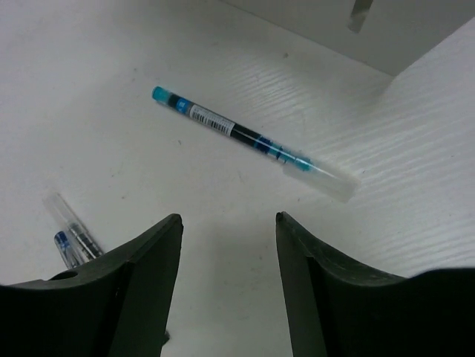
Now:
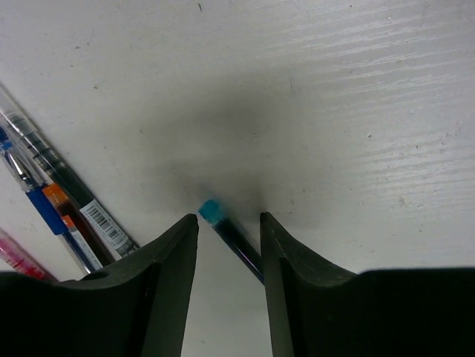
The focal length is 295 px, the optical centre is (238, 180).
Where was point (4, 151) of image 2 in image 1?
[64, 248]
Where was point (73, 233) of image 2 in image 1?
hidden
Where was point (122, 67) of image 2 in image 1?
[138, 182]
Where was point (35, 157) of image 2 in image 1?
[82, 249]
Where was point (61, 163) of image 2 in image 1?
[99, 253]
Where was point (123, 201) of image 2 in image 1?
hidden
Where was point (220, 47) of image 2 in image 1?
[193, 162]
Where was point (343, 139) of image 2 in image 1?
[281, 205]
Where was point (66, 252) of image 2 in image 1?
hidden
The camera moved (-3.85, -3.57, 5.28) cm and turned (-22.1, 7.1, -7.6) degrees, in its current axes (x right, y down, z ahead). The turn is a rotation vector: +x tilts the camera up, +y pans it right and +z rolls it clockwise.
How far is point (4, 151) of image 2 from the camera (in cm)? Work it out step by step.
Same point in image 1: (64, 248)
Lens distortion: small
With the camera's turn undone = (64, 248) rotated by (22.1, -7.1, 7.6) degrees = (10, 105)
Disparity in y = 105 − 151 = -46 px
Pixels from centre = 105 − 180 = -75 px
Depth = (focal length × move down − pixels from centre × move ahead) ÷ disparity = (295 × (-3.57) − (-75) × 5.28) ÷ (-46) = (-1053.15 − (-396)) ÷ (-46) = -657.15 ÷ (-46) = 14.3 cm
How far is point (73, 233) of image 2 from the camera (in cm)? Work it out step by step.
Same point in image 1: hidden, so can't triangulate
Estimated depth ≈ 16.9 cm
